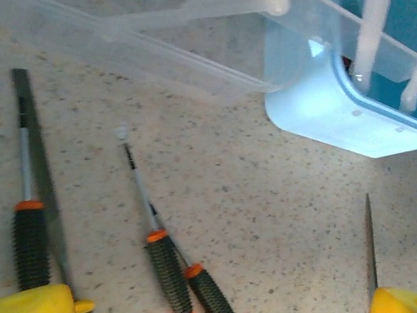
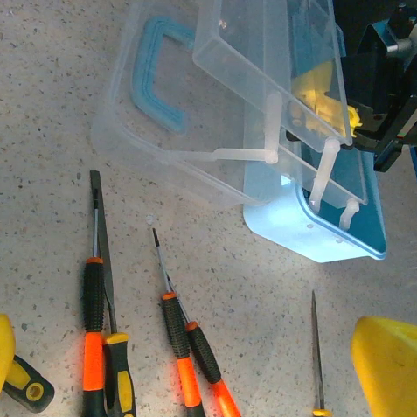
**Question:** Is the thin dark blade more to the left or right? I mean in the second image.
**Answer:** right

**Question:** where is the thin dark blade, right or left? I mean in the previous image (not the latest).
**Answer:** left

